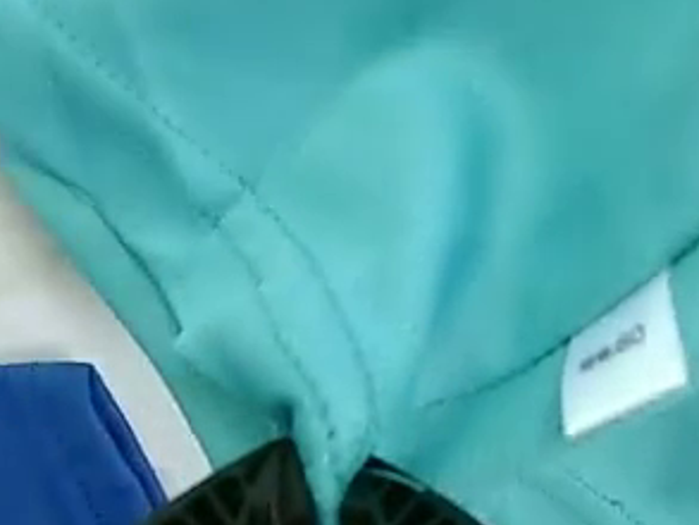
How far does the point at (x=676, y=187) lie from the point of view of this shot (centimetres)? 17.0 cm.
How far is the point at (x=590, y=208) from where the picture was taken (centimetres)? 17.2 cm.
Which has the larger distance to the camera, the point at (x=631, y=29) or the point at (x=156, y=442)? The point at (x=156, y=442).
